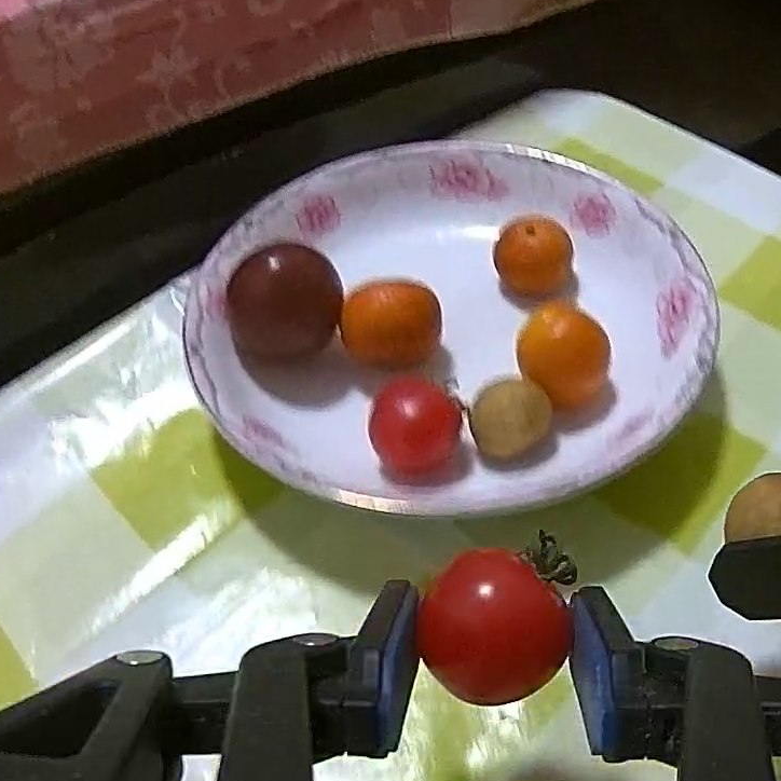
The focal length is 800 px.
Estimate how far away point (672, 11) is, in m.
0.47
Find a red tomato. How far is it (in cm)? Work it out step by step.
Location: (494, 625)
Opposite edges: (483, 548), (517, 700)
Size in the image = √((517 − 483)² + (700 − 548)²) = 156 px
Physical size ≈ 2.9 cm
Distance from the camera = focal length × physical size ÷ size in the image = 800 × 2.9 ÷ 156 = 14.9 cm
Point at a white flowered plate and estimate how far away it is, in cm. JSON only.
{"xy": [629, 250], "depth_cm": 30.8}
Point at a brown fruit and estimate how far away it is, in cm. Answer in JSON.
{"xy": [775, 511], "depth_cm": 17.2}
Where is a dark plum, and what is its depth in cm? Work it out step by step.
Location: (284, 301)
Opposite edges: (284, 243), (284, 362)
Size in the image = 362 − 243 = 119 px
Physical size ≈ 4.1 cm
Distance from the camera = focal length × physical size ÷ size in the image = 800 × 4.1 ÷ 119 = 27.6 cm
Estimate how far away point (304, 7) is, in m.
0.31
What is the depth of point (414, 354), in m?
0.28
